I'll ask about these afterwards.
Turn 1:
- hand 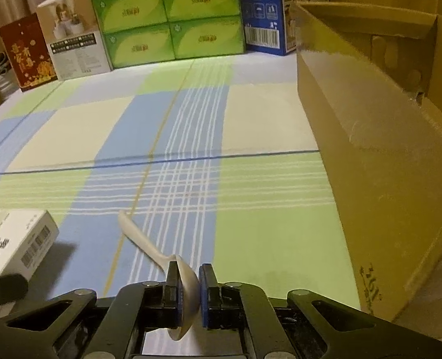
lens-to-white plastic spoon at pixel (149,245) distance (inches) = 8.8
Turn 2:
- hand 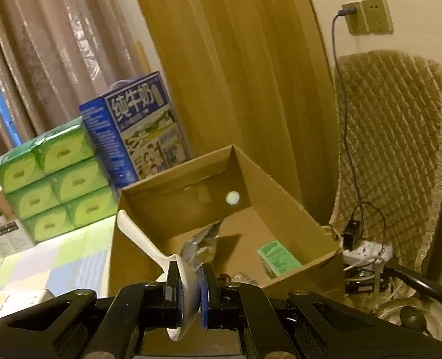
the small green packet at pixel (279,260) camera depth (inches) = 14.0
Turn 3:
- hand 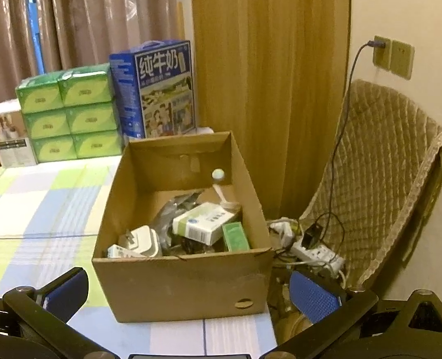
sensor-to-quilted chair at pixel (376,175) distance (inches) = 29.5
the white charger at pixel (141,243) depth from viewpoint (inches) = 16.9
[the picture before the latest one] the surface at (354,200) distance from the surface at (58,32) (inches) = 61.0
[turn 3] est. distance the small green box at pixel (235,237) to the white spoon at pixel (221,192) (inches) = 7.4
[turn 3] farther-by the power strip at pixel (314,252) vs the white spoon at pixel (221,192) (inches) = 7.8
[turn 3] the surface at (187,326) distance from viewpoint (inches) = 15.4
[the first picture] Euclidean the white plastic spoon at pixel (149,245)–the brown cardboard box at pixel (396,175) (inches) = 6.9
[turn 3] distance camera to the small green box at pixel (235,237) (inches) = 18.2
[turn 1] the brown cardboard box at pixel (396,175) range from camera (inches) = 4.9
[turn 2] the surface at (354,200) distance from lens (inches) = 34.2
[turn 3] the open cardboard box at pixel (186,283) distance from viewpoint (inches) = 13.9
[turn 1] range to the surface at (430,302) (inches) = 4.2
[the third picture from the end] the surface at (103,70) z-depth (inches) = 22.4
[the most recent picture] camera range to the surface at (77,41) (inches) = 57.6
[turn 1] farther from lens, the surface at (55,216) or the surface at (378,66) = surface at (378,66)
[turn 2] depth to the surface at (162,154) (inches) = 30.4
